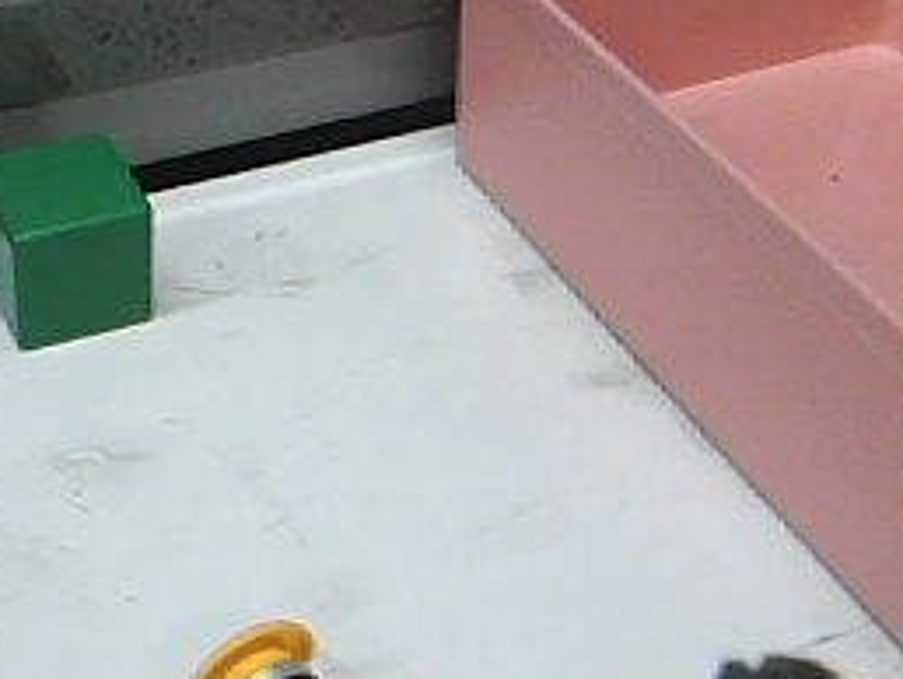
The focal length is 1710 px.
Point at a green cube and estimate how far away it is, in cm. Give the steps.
Pixel: (61, 211)
Edges: (46, 146), (84, 334)
Size in pixels = √((84 − 46)² + (334 − 146)²) = 192 px
Actual size ≈ 6.4 cm
Depth = focal length × actual size ÷ size in pixels = 1710 × 6.4 ÷ 192 = 57.0 cm
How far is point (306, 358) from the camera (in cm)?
57.7
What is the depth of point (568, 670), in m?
0.482
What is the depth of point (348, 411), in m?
0.557
